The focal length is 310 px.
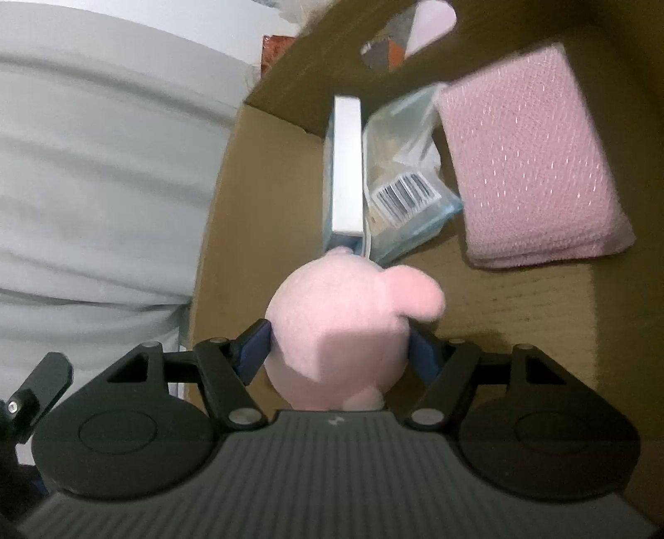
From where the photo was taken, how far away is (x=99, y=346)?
2.882ft

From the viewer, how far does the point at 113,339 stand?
0.92 metres

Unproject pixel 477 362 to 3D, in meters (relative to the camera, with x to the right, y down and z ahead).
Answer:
(0.041, 0.029, 0.083)

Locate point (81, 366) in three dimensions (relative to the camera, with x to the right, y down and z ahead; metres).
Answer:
(-0.969, 0.383, 0.815)

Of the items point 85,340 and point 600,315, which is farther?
point 85,340

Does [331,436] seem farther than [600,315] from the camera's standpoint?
No

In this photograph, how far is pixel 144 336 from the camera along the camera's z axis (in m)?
1.01

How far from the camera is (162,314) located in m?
1.07

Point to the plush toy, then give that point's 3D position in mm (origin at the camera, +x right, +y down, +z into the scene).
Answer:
(340, 331), at (1, 26, 120)

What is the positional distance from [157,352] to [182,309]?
120.3cm

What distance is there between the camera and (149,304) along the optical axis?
101.4 centimetres

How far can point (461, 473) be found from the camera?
0.04 m

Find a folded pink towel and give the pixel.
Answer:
[527, 165]

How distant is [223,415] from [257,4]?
177.5 cm

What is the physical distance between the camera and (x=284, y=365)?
0.411ft

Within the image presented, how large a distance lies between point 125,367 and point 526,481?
0.10 metres

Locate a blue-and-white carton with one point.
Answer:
(346, 165)

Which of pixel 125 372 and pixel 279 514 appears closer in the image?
pixel 279 514

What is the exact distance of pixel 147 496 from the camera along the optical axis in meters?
0.03
